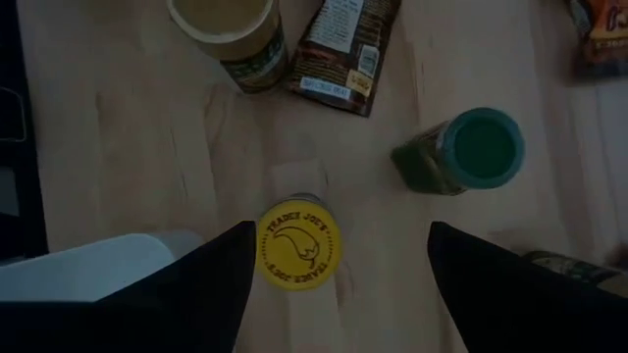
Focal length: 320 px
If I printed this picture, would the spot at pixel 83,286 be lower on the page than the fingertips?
Yes.

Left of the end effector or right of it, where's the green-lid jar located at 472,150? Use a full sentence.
Horizontally, the green-lid jar located at 472,150 is offset from the gripper to the right.

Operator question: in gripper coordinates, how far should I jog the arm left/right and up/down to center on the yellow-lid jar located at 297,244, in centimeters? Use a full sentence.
The in-plane displacement from the gripper axis to the yellow-lid jar located at 297,244 amounts to 2.0 cm to the left and 3.6 cm down.

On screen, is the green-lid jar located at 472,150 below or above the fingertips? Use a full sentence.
In the image, the green-lid jar located at 472,150 is above the fingertips.

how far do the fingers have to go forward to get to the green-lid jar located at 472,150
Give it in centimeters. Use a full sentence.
The gripper's remaining advance to be level with the green-lid jar located at 472,150 is 7.1 cm.

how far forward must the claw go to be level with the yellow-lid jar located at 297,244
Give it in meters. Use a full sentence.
The yellow-lid jar located at 297,244 lies ahead of the gripper tips, along the gripper axis, by 0.050 m.

